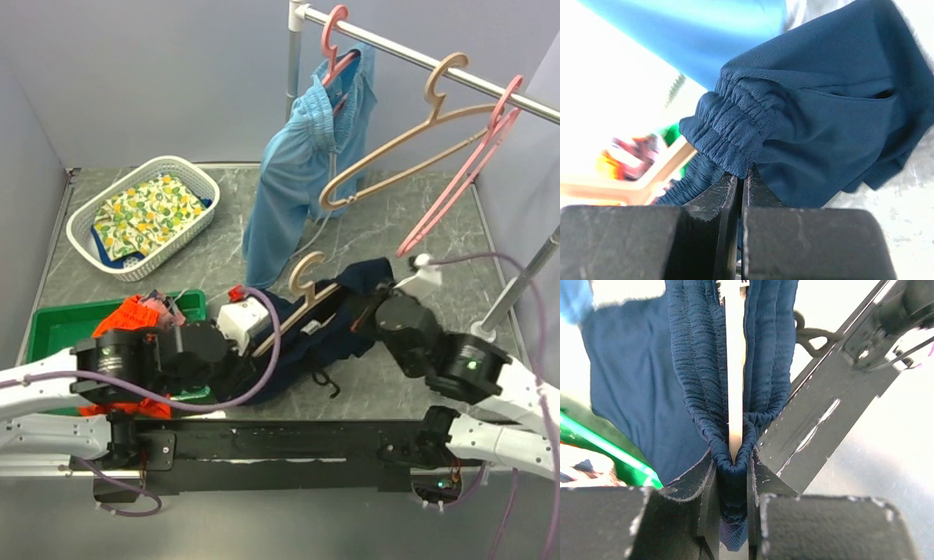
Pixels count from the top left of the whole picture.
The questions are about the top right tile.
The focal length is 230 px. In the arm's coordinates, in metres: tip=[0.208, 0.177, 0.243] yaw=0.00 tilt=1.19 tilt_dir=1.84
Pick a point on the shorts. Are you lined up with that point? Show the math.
Shorts: at (823, 111)
Going straight down, the gripper lands at: (780, 172)
Gap right in the picture ≈ 0.041 m
Gap up in the picture ≈ 0.044 m
Picture right, in the arm's axes = (cos(yaw), sin(yaw)) = (cos(0.00), sin(0.00)) = (1.000, 0.000)
Picture up, in the arm's axes = (-sin(yaw), cos(yaw)) = (0.000, 1.000)
Move = gap right · picture right + gap up · picture up = 0.041 · (1.000, 0.000) + 0.044 · (0.000, 1.000) = (0.041, 0.044) m
Target = tip + move = (0.208, 0.177) + (0.041, 0.044) = (0.249, 0.221) m
Length of the move = √(0.041² + 0.044²) = 0.060 m
Lined up (within 0.02 m)? 0.060 ≥ 0.02, so no
